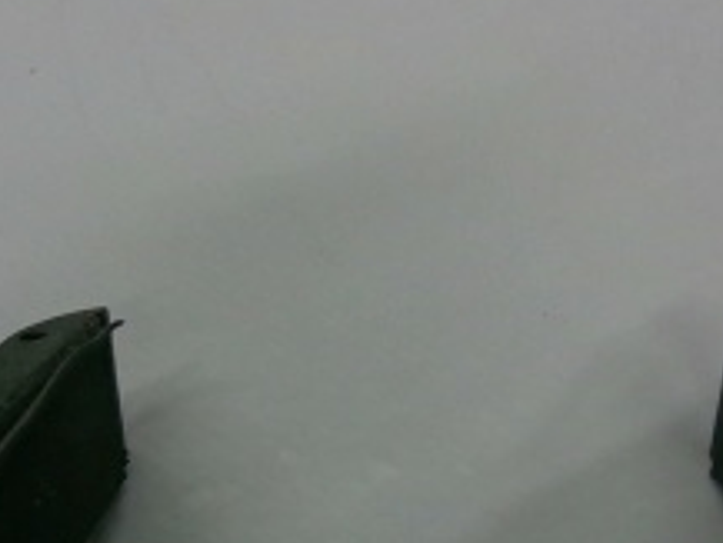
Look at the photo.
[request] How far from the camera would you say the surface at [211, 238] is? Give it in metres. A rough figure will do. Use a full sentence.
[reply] The surface at [211, 238] sits 0.12 m from the camera.
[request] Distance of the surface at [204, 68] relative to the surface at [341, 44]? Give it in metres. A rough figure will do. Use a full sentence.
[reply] The surface at [204, 68] lies at a distance from the surface at [341, 44] of about 0.03 m.
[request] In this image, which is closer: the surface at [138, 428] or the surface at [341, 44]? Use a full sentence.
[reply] Of the surface at [138, 428] and the surface at [341, 44], the shallower in depth is the surface at [138, 428].
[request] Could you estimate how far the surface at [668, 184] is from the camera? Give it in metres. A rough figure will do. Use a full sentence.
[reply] The distance from the camera to the surface at [668, 184] comes out to 0.13 m.
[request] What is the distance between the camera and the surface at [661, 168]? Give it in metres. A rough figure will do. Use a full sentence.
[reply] Along the camera's viewing axis, the surface at [661, 168] is 0.13 m out.
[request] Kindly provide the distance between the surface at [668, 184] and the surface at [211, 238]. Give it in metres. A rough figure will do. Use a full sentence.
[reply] The distance from the surface at [668, 184] to the surface at [211, 238] is 0.08 m.
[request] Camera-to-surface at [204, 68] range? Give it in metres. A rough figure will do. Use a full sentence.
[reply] The surface at [204, 68] sits 0.14 m from the camera.
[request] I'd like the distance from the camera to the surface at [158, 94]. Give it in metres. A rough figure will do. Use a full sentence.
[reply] The camera is separated from the surface at [158, 94] by 0.13 m.
